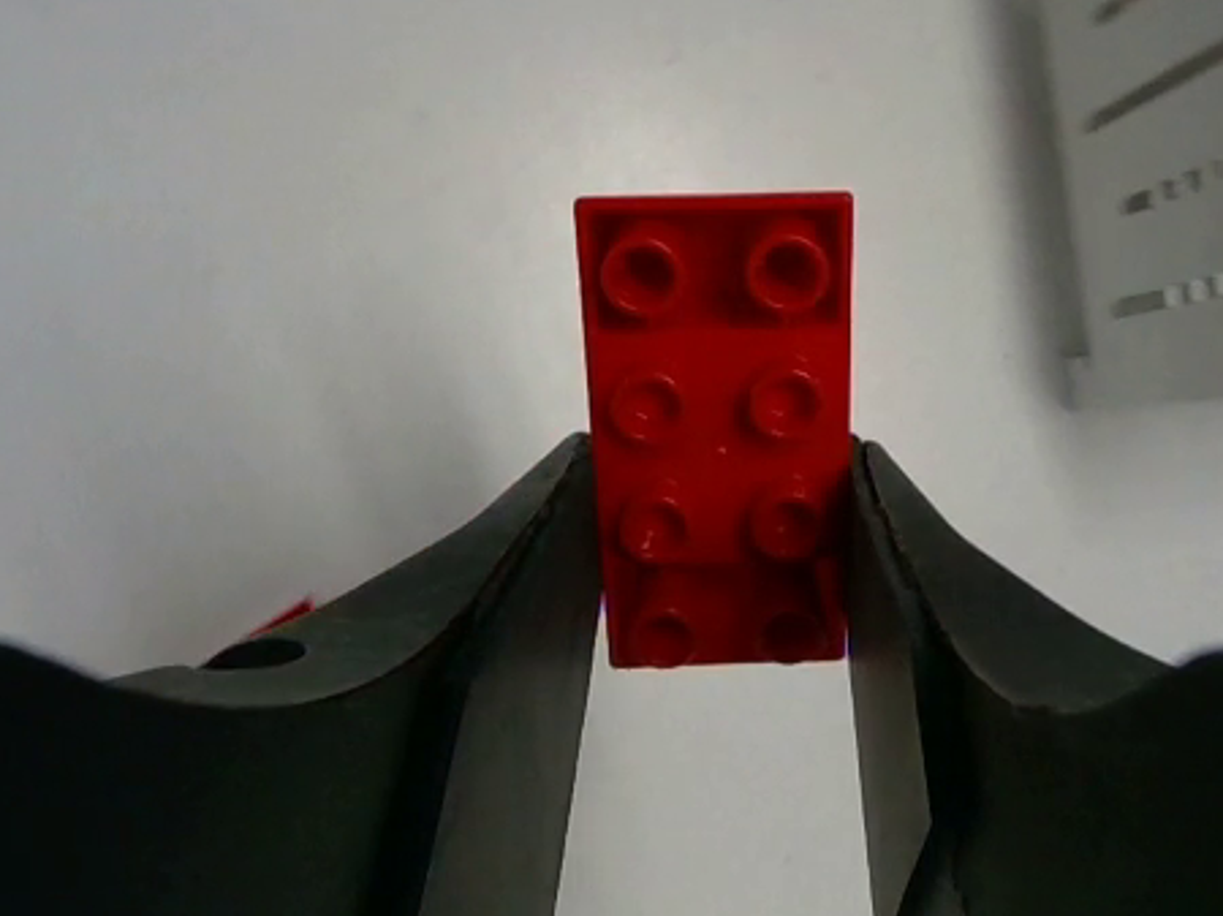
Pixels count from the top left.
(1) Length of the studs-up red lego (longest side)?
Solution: 2.4 inches
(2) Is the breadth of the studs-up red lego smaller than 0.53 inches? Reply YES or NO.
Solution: NO
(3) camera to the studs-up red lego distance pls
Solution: 5.1 inches
